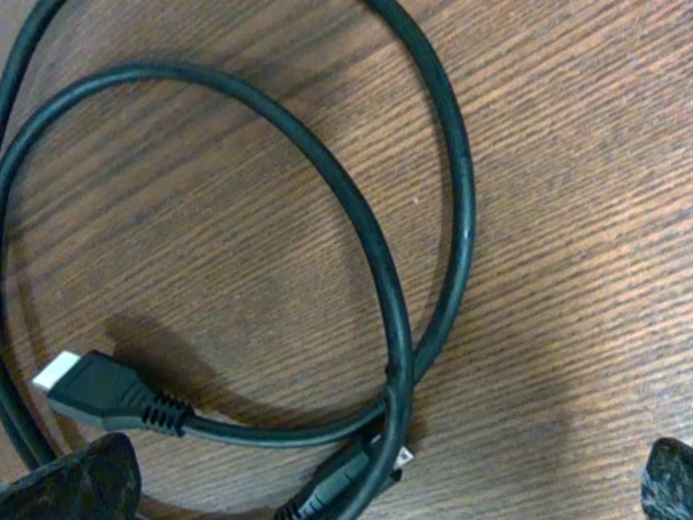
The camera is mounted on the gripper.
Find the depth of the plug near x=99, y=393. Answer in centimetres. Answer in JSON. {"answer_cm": 16.1}
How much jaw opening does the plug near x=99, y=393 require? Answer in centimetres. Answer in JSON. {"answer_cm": 1.9}
